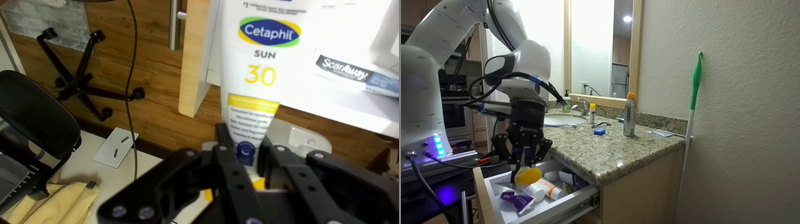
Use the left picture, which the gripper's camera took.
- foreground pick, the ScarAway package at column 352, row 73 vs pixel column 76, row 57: The ScarAway package at column 352, row 73
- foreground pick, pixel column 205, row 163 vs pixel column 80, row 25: Pixel column 205, row 163
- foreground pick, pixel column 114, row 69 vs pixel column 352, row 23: Pixel column 352, row 23
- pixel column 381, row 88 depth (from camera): 24 cm
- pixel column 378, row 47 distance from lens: 22 cm
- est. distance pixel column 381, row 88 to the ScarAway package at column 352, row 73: 3 cm
